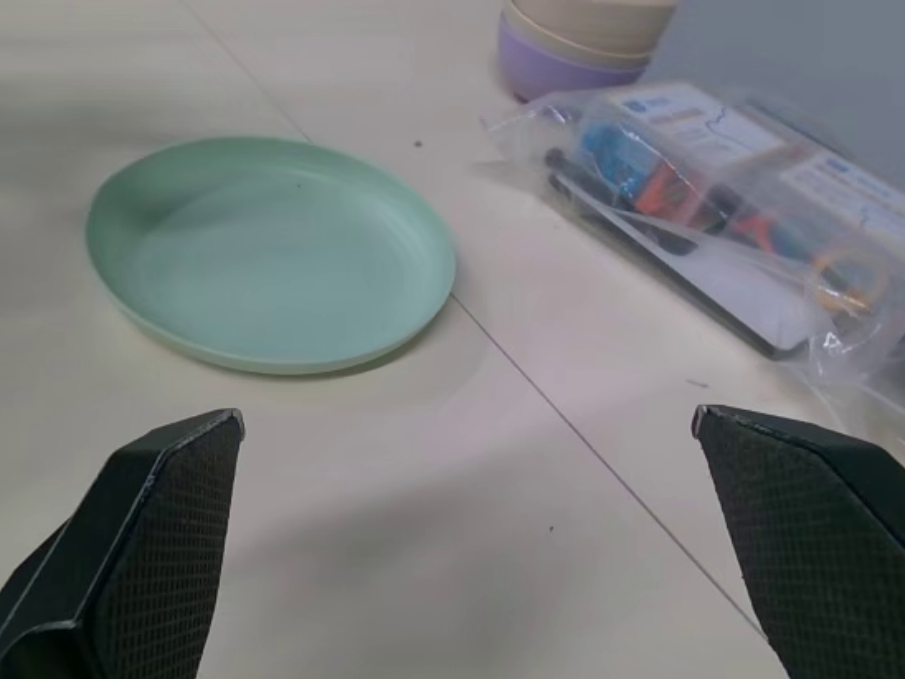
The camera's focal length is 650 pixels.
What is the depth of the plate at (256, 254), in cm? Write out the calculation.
Physical size ≈ 19.5 cm
Edges: (86, 226), (450, 287)
Apparent size = √((450 - 86)² + (287 - 226)²) = 369 px
Distance = focal length × physical size / apparent size = 650 × 19.5 / 369 = 34.3 cm
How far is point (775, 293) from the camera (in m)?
0.39
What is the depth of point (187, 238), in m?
0.36
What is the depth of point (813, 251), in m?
0.39
